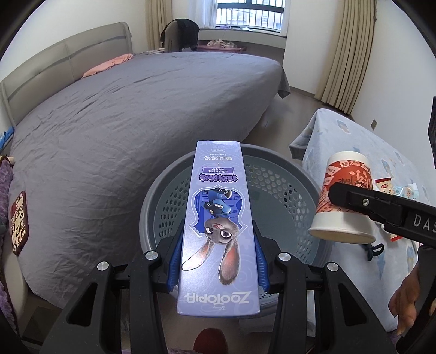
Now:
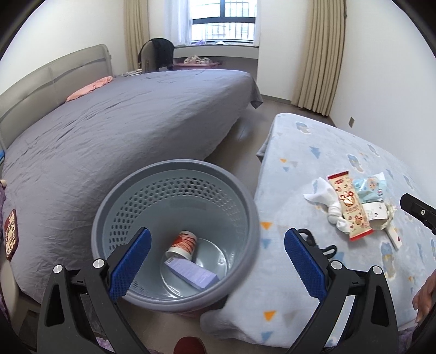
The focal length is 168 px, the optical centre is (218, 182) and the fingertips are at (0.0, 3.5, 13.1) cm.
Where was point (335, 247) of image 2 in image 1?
[382, 245]
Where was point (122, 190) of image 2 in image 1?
[175, 172]
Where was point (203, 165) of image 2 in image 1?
[263, 151]
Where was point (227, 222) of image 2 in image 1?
[282, 214]
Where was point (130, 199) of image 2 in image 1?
[181, 184]
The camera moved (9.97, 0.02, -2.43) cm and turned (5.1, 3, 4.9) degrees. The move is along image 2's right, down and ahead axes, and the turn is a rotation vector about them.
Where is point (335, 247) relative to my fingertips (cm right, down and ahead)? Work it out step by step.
Match in image 1: (382, 245)
Lens distortion: too large to triangulate
Estimated depth ≈ 18.6 cm
Right of the camera ≈ 16.9 cm
Down from the camera ≈ 9.5 cm
From the fingertips = (right, down, depth) − fingertips = (16.9, 9.5, 18.6) − (0.0, 3.5, 13.1) = (16.9, 6.0, 5.5) cm
Between the fingers? no
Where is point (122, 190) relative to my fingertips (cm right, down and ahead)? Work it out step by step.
Match in image 1: (175, 172)
Lens distortion: too large to triangulate
Estimated depth ≈ 28.0 cm
Right of the camera ≈ -18.3 cm
Down from the camera ≈ 1.5 cm
From the fingertips = (right, down, depth) − fingertips = (-18.3, 1.5, 28.0) − (0.0, 3.5, 13.1) = (-18.3, -2.0, 14.9) cm
Between the fingers? no
